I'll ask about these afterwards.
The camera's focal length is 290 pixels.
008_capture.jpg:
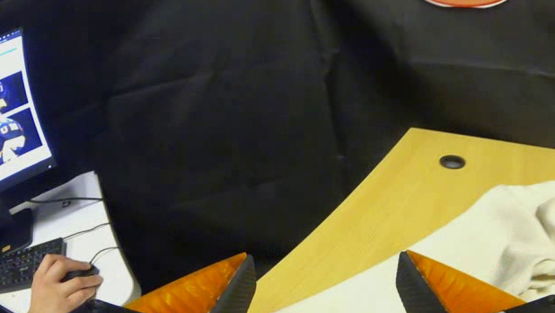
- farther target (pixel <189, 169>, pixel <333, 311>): Pixel <189, 169>
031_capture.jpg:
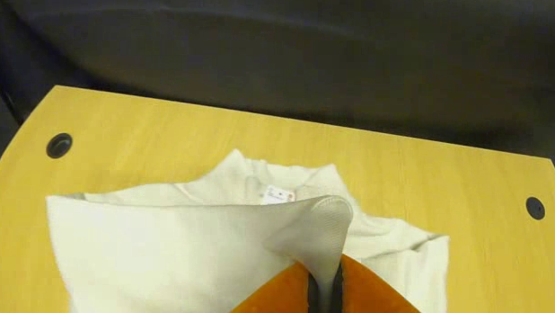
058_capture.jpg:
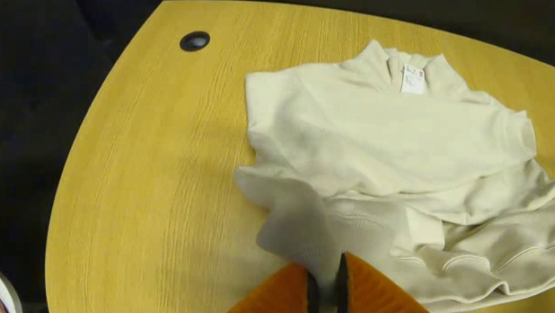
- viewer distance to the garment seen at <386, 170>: 0.257 metres
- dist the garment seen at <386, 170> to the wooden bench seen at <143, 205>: 0.255 metres
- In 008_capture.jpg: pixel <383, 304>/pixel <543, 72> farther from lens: Pixel <543, 72>
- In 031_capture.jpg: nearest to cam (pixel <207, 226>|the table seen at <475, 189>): Pixel <207, 226>
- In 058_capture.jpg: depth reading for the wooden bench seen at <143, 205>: 0.284 metres
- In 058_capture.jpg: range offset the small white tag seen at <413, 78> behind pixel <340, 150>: 0.059 metres
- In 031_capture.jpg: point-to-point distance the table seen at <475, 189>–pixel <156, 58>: 0.552 metres
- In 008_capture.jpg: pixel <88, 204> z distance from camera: 0.565 metres
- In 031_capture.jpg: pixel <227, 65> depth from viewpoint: 0.381 metres
